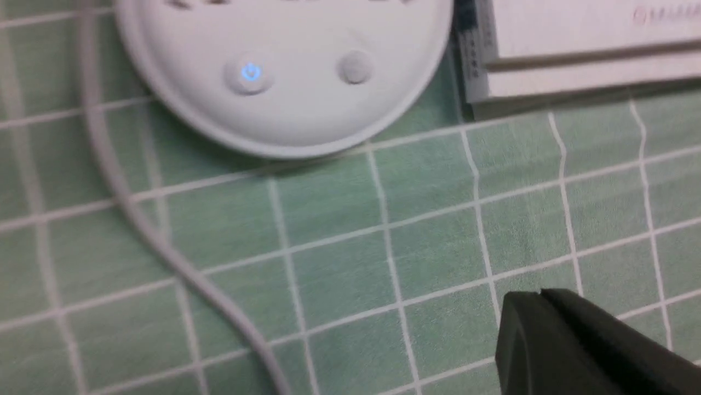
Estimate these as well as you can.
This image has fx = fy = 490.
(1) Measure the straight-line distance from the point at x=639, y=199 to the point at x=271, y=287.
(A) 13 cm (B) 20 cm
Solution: (B)
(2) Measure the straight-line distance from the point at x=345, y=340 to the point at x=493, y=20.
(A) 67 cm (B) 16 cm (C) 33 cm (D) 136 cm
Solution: (B)
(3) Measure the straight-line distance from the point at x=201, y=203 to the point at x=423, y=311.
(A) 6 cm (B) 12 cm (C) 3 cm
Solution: (B)
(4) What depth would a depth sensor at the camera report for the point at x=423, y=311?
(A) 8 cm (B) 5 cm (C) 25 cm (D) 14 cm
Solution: (C)
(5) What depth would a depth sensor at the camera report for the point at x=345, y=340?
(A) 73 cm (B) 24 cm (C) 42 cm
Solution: (B)
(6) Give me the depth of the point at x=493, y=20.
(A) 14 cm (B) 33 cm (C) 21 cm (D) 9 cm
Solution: (C)
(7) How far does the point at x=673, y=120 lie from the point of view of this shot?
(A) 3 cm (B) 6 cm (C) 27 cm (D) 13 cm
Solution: (C)
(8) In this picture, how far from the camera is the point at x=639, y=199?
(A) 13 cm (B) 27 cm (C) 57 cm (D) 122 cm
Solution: (B)
